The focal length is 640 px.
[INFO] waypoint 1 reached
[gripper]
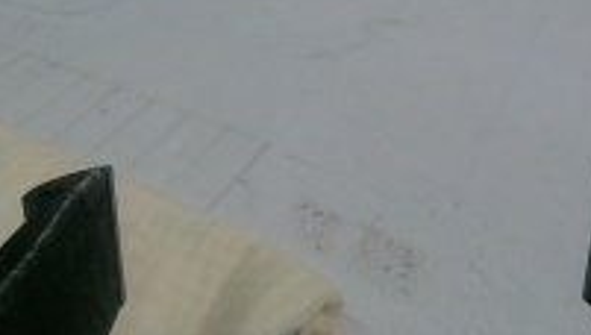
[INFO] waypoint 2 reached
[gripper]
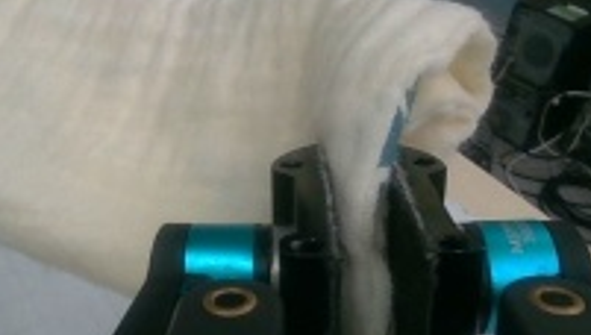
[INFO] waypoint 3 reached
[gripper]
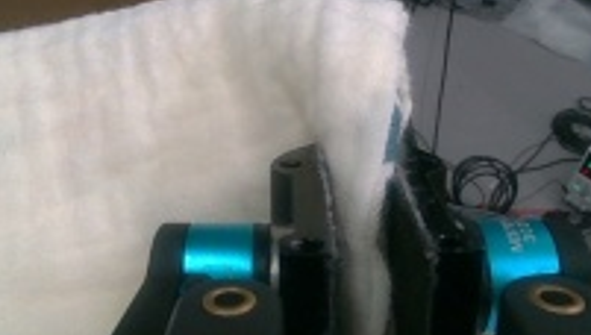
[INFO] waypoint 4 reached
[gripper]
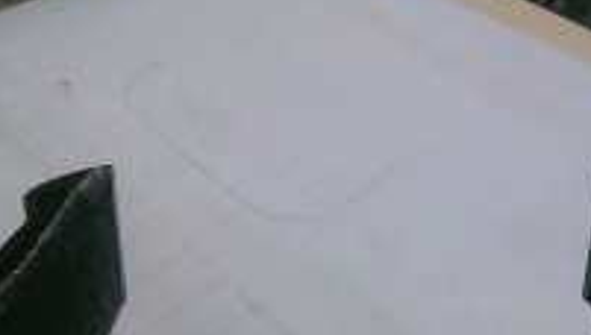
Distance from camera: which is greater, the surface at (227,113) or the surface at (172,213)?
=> My answer is the surface at (227,113).
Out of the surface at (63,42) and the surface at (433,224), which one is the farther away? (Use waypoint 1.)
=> The surface at (63,42), it's more distant.
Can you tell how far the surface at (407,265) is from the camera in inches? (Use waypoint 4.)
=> Approximately 10.6 inches.
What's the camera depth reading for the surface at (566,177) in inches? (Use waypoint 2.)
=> Around 64.6 inches.
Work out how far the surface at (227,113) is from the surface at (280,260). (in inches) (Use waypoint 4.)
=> Roughly 4.0 inches in a straight line.
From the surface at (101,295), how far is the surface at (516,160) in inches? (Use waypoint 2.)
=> 59.8 inches or so.
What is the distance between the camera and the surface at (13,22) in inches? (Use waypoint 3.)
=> 64.5 inches from the camera.
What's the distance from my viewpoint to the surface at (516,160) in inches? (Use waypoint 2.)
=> The camera is 66.3 inches from the surface at (516,160).
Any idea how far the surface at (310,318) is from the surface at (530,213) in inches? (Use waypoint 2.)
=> Just about 16.8 inches.
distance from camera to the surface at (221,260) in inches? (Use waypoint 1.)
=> 7.5 inches.
